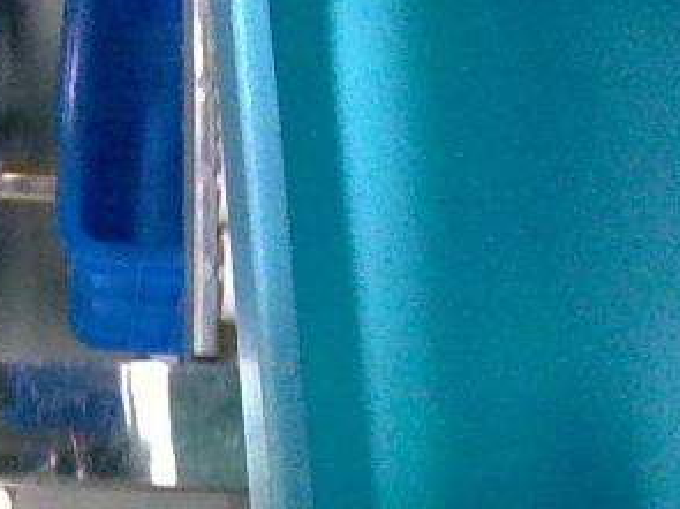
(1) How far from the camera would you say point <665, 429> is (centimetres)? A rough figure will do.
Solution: I'd estimate 19cm.
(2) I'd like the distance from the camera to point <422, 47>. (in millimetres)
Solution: It's about 203mm away.
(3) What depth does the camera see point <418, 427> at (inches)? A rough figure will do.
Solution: It's about 7in away.
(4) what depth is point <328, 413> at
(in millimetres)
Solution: I'd estimate 177mm.
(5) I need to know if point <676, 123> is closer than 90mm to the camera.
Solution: Nope
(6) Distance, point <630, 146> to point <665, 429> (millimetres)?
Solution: About 59mm apart.
